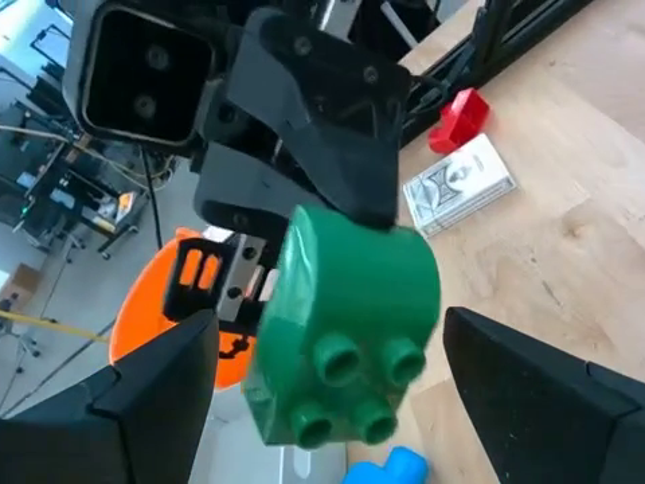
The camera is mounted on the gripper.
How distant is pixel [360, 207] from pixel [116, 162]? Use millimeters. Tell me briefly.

About 4487 millimeters, straight-line.

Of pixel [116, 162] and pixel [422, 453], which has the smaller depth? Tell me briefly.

Pixel [422, 453].

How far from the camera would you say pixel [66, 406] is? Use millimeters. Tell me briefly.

Looks like 58 millimeters.

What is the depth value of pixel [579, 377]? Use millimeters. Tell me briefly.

Pixel [579, 377] sits about 72 millimeters away.

